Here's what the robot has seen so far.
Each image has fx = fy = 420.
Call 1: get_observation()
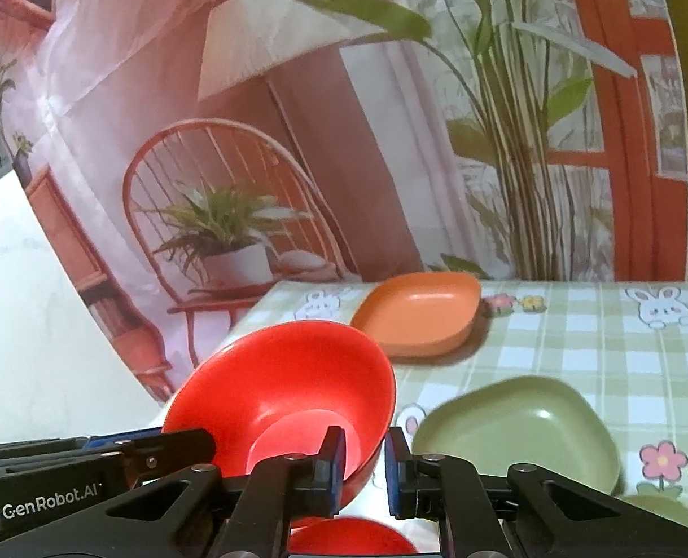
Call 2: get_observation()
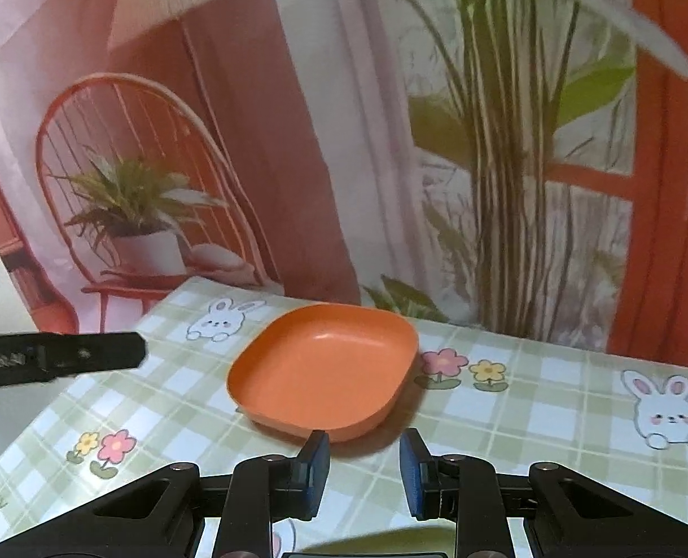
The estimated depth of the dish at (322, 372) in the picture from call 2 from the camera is 36.6 centimetres.
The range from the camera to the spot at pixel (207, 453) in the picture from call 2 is 31.0 centimetres.
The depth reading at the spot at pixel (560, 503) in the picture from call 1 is 6.9 centimetres.
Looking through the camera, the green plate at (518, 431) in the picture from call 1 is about 31.0 centimetres away.
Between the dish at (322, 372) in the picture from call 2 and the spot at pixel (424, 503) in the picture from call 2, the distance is 28.5 centimetres.
